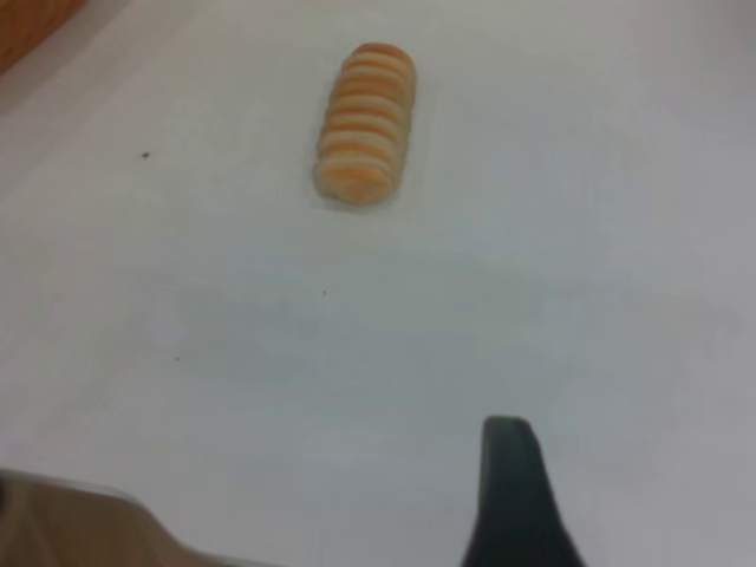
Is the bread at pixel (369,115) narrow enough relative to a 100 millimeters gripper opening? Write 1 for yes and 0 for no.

1

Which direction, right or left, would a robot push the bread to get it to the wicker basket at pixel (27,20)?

left

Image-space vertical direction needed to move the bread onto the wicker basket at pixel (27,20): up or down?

up

